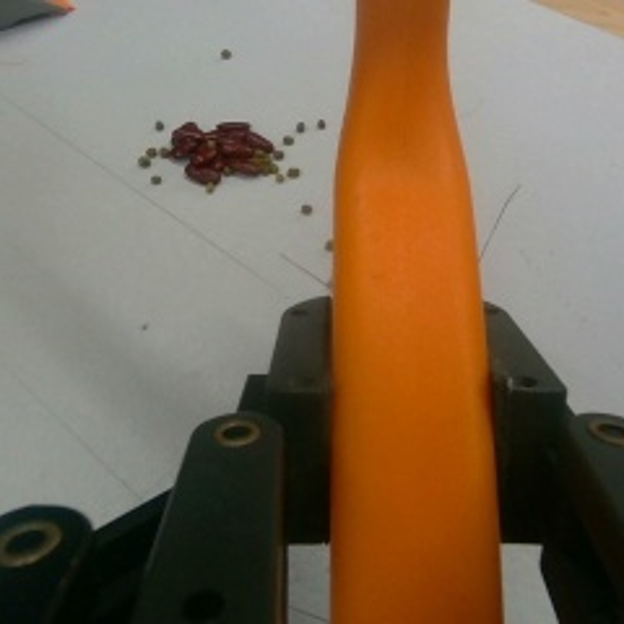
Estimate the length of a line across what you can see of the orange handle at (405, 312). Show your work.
Actual span ≈ 2.3 cm
Edges: (334, 314), (482, 310)
Span in pixels = √((482 − 334)² + (314 − 310)²) = 148 px
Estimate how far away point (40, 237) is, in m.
0.24
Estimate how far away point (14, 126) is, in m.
0.28
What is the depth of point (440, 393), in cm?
8.0
